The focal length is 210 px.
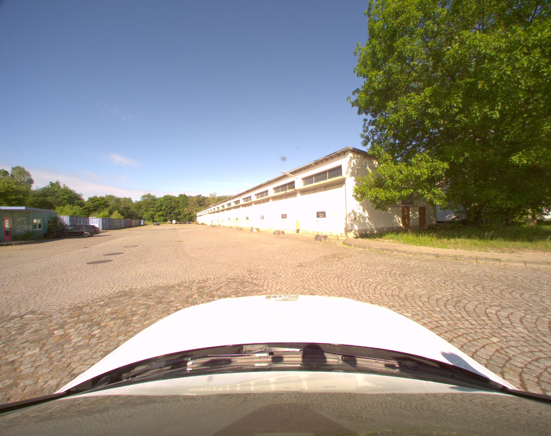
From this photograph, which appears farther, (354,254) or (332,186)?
(332,186)

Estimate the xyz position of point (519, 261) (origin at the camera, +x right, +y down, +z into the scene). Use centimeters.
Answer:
(728, 134, 625)

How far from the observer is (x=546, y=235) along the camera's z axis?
28.3 ft

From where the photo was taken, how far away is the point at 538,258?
646 centimetres

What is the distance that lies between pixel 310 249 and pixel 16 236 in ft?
87.3

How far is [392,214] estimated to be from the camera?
48.4ft

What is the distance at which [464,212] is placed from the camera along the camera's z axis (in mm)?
13646

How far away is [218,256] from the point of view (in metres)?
8.99

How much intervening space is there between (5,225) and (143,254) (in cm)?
1803

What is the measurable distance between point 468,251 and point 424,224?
9.78 meters

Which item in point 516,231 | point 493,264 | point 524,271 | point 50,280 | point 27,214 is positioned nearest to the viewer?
point 524,271

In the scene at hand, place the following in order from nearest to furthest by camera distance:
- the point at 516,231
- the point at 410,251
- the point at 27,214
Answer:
the point at 410,251, the point at 516,231, the point at 27,214

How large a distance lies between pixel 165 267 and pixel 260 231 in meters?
16.7

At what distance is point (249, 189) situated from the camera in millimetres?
29384

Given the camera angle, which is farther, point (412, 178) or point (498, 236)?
point (498, 236)

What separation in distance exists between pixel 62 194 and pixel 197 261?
92.8 meters

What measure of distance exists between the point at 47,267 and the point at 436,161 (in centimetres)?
1517

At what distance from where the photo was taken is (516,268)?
5.67 metres

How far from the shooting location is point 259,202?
90.6ft

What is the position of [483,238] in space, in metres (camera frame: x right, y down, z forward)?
(9.27, 0.95, 9.35)

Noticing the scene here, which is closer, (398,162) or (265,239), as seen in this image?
(398,162)

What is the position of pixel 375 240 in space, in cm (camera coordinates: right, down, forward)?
(523, 129, 1118)

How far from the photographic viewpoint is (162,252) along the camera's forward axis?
35.8 feet
